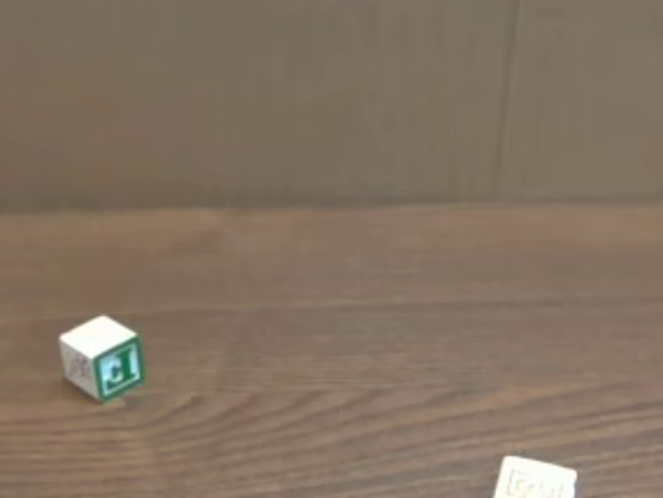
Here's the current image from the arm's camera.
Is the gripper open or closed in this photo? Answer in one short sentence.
The gripper's fingers aren't visible in the photo, so it's not possible to tell.
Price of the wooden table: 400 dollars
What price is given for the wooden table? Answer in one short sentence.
The wooden table is priced at 400 dollars.
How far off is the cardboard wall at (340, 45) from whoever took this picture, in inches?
23.0 in
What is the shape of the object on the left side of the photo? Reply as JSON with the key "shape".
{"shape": "cube"}
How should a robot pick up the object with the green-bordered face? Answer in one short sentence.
Grip it gently on two opposite sides and lift it straight up.
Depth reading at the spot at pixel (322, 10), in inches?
22.6 in
